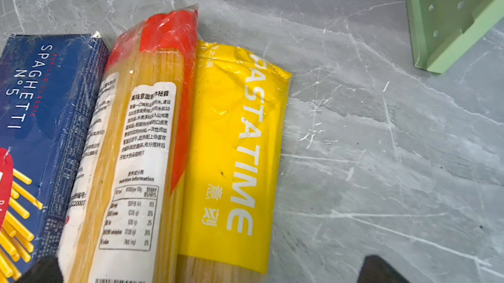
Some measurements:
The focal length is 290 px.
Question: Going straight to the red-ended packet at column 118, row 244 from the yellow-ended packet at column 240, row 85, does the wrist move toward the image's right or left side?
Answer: Left

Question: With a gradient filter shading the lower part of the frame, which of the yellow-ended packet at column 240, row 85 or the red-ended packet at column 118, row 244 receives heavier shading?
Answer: The red-ended packet

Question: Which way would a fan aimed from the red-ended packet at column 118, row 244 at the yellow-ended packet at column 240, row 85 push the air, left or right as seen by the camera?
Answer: Right

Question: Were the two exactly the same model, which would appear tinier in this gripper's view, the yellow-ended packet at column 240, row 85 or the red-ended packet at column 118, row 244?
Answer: The yellow-ended packet

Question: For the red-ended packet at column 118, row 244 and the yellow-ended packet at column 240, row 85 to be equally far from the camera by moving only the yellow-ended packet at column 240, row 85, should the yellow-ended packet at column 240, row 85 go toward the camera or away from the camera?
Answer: Toward the camera

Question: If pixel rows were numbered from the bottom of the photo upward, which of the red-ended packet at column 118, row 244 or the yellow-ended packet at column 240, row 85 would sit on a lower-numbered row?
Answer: The red-ended packet

